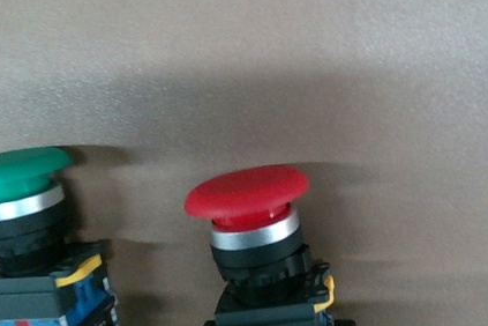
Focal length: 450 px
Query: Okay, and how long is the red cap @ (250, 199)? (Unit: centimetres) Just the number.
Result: 3.8
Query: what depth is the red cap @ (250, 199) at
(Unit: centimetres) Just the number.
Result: 13.6
